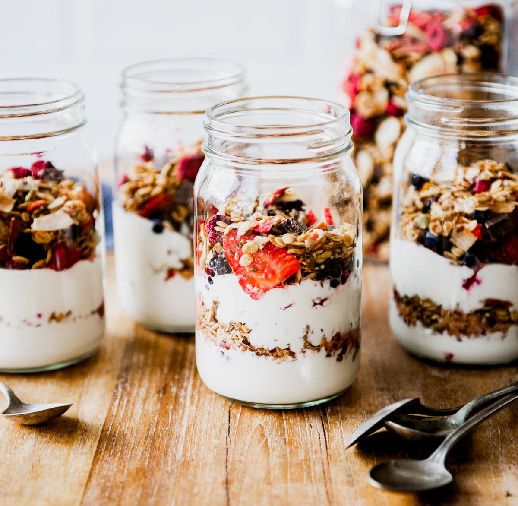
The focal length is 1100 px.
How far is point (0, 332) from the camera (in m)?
0.551
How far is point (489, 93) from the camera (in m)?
0.589
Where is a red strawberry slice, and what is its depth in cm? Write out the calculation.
Location: (261, 265)
Edges: (223, 247), (287, 278)
Span in pixels = sqrt((287 - 223)^2 + (278 - 247)^2) = 71 px
Physical span: about 3.2 cm
Depth = focal length * physical span / span in pixels = 1100 * 3.2 / 71 = 49.6 cm
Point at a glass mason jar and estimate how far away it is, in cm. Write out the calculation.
Location: (277, 252)
Edges: (277, 96), (277, 407)
Span in pixels = 407 - 96 = 311 px
Physical span: about 14.4 cm
Depth = focal length * physical span / span in pixels = 1100 * 14.4 / 311 = 50.9 cm
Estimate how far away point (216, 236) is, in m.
0.506
